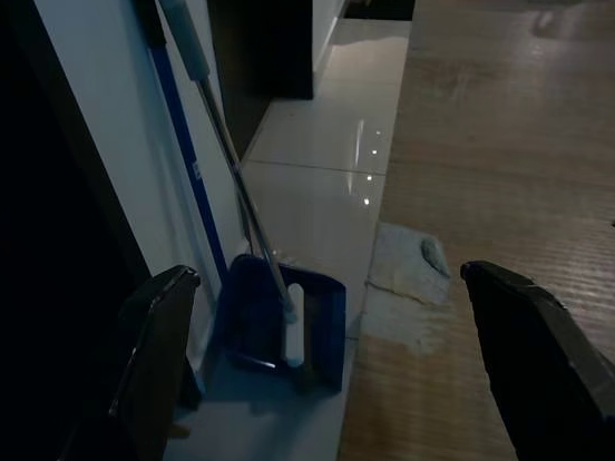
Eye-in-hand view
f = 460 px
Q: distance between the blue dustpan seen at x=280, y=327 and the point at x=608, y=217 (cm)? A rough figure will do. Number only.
76

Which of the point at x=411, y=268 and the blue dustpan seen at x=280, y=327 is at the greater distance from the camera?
blue dustpan seen at x=280, y=327

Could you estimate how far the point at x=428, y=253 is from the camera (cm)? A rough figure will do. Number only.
18

